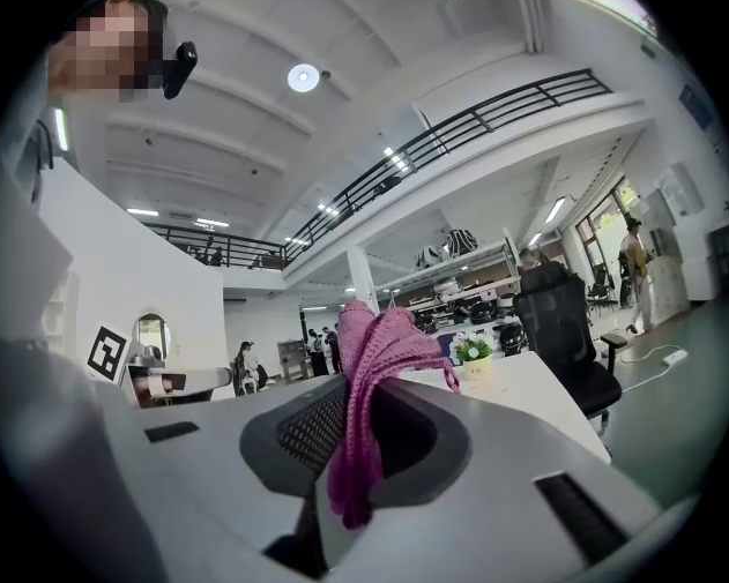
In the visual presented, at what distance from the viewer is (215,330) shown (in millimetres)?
1728

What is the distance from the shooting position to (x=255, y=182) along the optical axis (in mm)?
4139

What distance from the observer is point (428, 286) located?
20.812ft

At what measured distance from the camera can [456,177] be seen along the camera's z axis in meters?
1.753

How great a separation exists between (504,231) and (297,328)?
16.841 ft

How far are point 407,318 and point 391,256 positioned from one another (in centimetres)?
429.8

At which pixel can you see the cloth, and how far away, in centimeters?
(365, 378), 9.1 centimeters

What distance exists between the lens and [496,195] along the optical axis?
218.3 centimetres

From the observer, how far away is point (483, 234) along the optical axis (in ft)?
11.026

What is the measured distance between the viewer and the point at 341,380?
0.093 m

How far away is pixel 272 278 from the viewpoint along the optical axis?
398.5 cm

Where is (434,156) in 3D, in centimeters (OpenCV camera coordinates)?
(104.1, -198.3, 207.2)

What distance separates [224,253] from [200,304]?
2.433 meters

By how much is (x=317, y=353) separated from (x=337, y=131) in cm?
565.0

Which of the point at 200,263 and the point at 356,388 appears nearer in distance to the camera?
the point at 356,388

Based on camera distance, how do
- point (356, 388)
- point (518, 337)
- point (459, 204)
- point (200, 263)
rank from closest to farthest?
point (356, 388) < point (518, 337) < point (200, 263) < point (459, 204)

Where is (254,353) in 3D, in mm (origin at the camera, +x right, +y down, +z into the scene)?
(-2405, 1377, 3328)

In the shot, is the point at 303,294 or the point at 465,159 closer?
the point at 465,159
